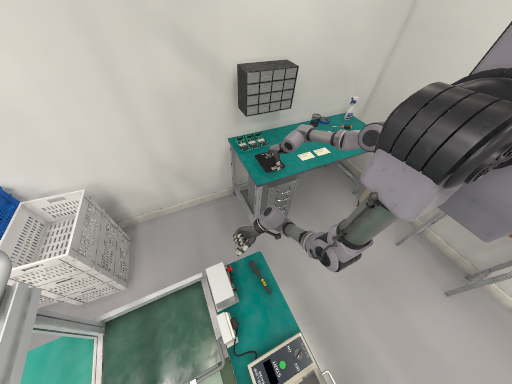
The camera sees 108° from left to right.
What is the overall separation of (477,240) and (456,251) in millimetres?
212

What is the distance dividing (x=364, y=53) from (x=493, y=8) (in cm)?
72.1

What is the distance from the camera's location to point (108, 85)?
3.524ft

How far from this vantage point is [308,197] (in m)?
2.236

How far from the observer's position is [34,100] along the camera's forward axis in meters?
0.990

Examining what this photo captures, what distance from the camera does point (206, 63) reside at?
120.2cm

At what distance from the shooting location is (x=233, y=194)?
220.6 cm

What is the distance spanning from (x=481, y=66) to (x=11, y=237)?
1.925 metres

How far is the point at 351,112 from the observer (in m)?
1.911

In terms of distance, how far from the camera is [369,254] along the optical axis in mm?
1804

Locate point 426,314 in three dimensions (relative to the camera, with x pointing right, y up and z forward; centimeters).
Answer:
(135.4, -97.3, 149.7)

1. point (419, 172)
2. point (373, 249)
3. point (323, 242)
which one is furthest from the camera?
point (373, 249)

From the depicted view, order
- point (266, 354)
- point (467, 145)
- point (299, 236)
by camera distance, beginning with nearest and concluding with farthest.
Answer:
point (467, 145) → point (299, 236) → point (266, 354)

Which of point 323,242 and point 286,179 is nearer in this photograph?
point 323,242

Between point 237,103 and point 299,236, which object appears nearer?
point 299,236

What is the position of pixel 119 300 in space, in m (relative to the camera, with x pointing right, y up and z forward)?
(-1.060, -0.843, 1.463)

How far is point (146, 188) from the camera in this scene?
1674mm

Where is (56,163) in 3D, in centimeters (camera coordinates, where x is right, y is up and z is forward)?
(-131.0, 18.7, 123.7)

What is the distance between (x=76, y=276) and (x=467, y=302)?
292.4 centimetres

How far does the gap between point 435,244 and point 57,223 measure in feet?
10.794

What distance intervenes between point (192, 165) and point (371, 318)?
193.0cm

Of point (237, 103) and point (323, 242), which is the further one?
point (237, 103)

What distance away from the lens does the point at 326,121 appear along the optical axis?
187.9 centimetres
